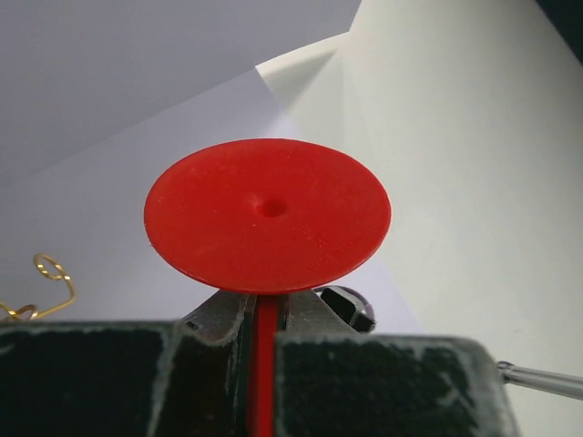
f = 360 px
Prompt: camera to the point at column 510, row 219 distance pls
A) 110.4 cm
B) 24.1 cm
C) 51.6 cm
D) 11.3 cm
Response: A

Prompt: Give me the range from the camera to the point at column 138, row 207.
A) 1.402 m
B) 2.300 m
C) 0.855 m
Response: C

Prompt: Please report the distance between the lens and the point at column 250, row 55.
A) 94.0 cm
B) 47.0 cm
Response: A

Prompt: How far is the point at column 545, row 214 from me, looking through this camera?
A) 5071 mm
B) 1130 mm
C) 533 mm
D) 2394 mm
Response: B

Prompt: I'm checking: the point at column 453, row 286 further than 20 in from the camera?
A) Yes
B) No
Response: A

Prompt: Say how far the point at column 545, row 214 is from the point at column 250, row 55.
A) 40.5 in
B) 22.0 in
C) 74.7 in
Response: A

